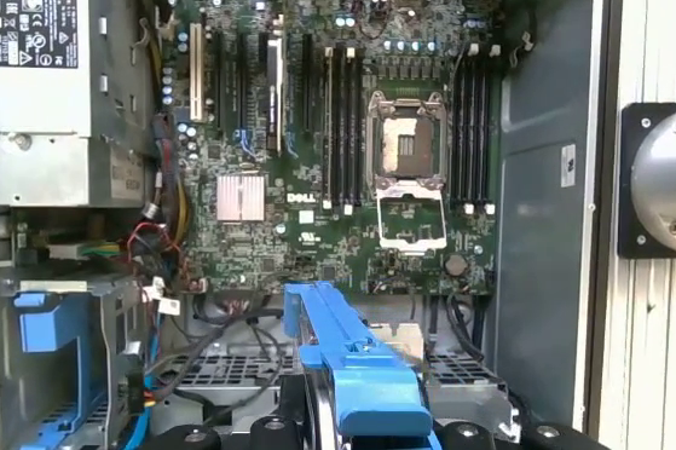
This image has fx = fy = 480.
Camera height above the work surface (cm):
48.0
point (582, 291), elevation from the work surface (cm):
17.2
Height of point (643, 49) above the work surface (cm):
0.0
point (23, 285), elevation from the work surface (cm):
16.1
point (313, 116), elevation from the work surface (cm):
2.6
